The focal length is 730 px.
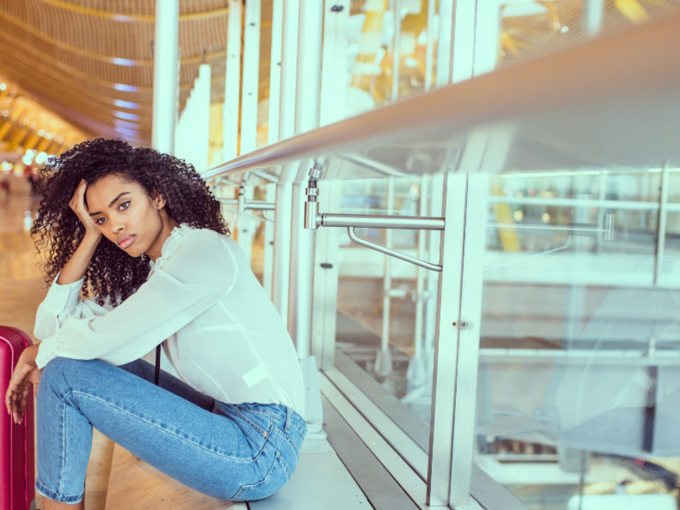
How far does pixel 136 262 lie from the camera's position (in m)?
2.13

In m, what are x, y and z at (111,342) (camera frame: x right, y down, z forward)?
(-0.51, 0.20, 1.60)

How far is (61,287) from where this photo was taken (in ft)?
6.53

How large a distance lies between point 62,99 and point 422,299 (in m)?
34.8

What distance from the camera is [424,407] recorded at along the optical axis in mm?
4811

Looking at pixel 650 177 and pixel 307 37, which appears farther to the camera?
pixel 650 177

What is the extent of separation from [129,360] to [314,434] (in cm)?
72

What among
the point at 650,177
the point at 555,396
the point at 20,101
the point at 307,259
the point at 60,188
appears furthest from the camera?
the point at 20,101

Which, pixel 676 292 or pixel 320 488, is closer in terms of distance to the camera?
pixel 320 488

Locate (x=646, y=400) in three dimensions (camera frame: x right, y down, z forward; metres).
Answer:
(2.39, 1.14, 5.82)

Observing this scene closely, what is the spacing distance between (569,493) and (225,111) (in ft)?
15.9

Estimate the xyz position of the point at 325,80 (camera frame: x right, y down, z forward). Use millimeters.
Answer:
(-59, -671, 2868)

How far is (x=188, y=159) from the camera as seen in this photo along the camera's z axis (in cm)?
1083

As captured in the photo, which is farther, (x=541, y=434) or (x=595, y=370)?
(x=595, y=370)

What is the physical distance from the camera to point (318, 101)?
210 cm

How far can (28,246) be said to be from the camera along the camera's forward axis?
9.96 m

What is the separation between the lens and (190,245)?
1717 mm

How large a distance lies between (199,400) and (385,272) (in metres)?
3.85

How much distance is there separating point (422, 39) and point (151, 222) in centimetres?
426

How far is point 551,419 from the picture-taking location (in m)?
5.22

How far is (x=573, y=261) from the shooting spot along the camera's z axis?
406 inches

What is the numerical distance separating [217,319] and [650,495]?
6526mm

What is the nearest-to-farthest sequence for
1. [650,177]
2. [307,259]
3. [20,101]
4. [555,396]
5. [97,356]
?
1. [97,356]
2. [307,259]
3. [555,396]
4. [650,177]
5. [20,101]
